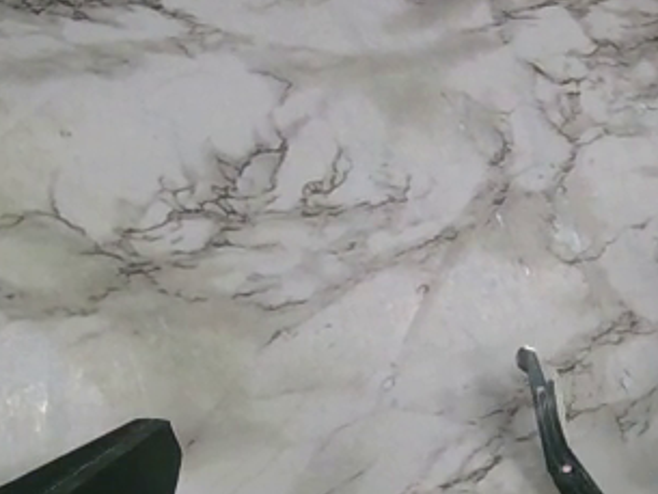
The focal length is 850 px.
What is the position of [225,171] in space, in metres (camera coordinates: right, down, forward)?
(-0.041, -0.030, 0.363)

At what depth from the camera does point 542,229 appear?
0.39 meters

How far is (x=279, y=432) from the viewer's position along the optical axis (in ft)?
1.10

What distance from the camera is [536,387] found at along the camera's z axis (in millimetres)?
362

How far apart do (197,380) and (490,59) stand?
203 millimetres

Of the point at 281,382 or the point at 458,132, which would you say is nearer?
the point at 281,382

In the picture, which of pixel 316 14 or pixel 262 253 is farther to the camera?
pixel 316 14

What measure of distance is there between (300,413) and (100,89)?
0.15 m

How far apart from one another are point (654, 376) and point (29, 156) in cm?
28.3

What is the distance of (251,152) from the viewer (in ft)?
1.21

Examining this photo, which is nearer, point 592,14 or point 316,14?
point 316,14

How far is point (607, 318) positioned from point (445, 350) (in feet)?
0.27

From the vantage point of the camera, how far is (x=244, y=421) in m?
0.33

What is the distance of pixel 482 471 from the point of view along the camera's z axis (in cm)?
34.6

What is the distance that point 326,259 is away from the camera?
360 mm

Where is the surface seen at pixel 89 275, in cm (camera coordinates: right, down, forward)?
(-9.0, 1.2, 33.9)

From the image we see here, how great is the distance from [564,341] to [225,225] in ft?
0.51

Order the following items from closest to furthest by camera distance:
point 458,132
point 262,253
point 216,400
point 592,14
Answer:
point 216,400 < point 262,253 < point 458,132 < point 592,14

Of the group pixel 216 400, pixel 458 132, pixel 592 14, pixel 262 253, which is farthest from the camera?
pixel 592 14

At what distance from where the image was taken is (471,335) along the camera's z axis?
0.36 m

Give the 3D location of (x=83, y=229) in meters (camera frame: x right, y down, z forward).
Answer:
(-0.094, -0.006, 0.344)

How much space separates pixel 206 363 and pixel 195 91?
4.50 inches

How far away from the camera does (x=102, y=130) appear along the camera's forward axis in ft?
1.17
